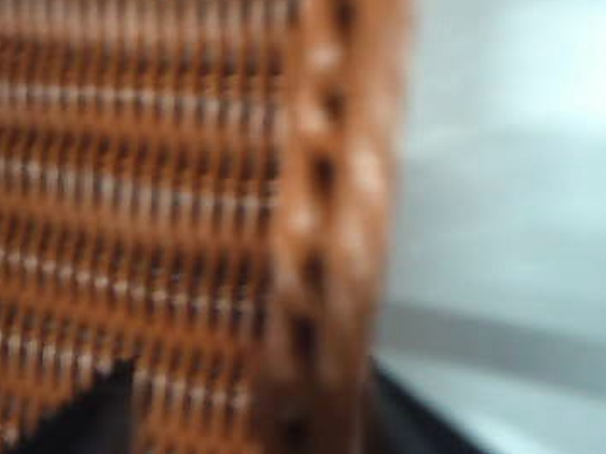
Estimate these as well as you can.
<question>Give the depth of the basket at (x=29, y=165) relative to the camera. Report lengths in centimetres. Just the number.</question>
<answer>19.7</answer>
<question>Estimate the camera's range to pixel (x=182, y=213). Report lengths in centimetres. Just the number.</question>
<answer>18.5</answer>
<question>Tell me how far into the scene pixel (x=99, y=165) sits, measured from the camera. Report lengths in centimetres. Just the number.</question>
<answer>19.1</answer>
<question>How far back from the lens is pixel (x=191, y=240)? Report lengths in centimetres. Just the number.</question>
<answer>18.5</answer>
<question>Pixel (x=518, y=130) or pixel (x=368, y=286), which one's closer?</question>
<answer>pixel (x=368, y=286)</answer>
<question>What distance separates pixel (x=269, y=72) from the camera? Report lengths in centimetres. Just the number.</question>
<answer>17.9</answer>
